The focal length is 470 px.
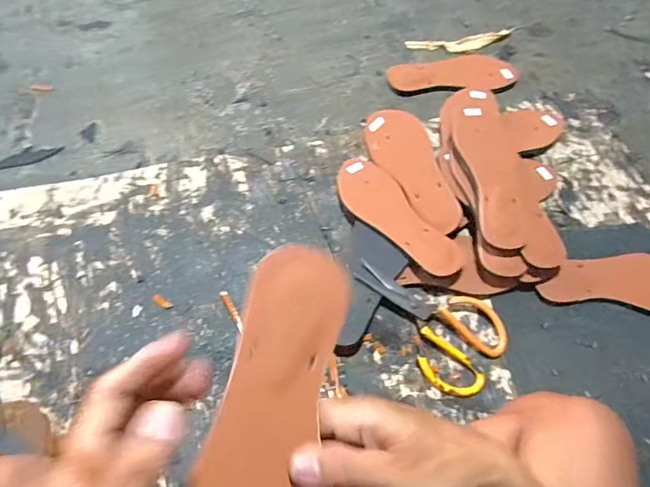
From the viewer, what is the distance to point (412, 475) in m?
0.281

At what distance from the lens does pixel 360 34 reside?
0.908 meters

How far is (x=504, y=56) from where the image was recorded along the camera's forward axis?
0.885 meters

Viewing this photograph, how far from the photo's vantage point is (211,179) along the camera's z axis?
73.2 centimetres

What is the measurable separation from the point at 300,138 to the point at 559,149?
435mm

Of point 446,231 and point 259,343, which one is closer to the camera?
point 259,343

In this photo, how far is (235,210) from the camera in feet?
2.342

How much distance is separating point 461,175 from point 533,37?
42.0 centimetres

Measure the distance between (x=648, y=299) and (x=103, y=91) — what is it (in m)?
0.911

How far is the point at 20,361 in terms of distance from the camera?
1.923 ft

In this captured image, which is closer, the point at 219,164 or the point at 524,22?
the point at 219,164

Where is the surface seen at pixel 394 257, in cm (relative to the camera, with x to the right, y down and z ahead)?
(9.8, 2.0, 66.0)

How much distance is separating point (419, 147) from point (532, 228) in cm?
20.6

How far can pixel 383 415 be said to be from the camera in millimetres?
307

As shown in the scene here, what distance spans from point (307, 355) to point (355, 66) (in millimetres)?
693

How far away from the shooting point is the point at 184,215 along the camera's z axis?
0.702 meters

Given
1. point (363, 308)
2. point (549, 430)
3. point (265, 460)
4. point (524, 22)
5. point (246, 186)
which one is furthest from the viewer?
point (524, 22)

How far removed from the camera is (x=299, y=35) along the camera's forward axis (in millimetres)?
893

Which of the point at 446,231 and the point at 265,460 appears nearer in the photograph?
the point at 265,460

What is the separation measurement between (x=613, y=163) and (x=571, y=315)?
0.288 metres

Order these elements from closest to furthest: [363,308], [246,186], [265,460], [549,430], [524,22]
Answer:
[265,460], [549,430], [363,308], [246,186], [524,22]

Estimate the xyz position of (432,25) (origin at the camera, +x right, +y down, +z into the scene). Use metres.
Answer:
(0.211, -0.427, 0.920)

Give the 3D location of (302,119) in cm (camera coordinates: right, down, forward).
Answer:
(-3.9, -21.2, 80.7)
